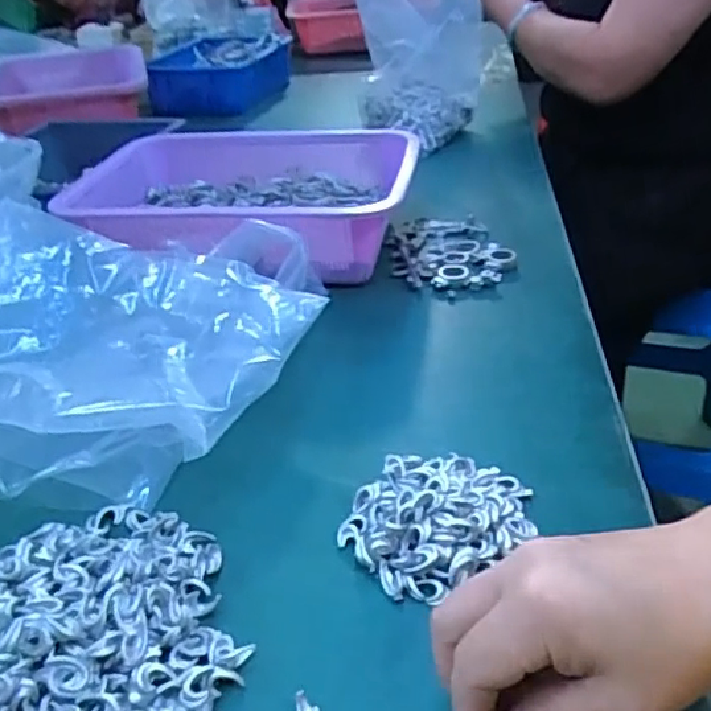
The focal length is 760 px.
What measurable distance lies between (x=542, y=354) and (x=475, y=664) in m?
0.305

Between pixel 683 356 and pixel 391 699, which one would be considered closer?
pixel 391 699

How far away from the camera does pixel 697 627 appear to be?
26.1 centimetres

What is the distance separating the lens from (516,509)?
0.403 m

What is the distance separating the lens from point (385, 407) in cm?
50.2

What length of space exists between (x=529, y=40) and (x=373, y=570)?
0.797 meters

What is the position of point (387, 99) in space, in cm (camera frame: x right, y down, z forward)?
(4.2, -33.1, 98.0)

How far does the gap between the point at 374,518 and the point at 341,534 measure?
0.020 meters

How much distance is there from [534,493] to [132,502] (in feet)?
0.741

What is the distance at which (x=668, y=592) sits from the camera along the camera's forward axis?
0.264 metres

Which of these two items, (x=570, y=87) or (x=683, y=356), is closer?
(x=570, y=87)

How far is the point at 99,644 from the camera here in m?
0.332

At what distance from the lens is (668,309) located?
113.7 centimetres

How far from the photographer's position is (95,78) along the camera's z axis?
45.46 inches

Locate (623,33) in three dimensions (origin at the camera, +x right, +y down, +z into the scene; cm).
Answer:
(30.3, -36.4, 85.7)

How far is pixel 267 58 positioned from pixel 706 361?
102.3cm

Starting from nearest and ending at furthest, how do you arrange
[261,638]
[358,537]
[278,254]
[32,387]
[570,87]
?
[261,638]
[358,537]
[32,387]
[278,254]
[570,87]

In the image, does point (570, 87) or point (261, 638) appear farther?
point (570, 87)

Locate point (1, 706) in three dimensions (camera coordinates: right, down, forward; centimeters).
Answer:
(-14.5, 14.4, 31.1)

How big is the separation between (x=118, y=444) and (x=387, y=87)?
0.696m

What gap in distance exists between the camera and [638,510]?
0.413 meters

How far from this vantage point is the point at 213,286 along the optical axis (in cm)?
52.7

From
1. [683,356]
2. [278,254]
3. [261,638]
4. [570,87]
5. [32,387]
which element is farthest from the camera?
[683,356]
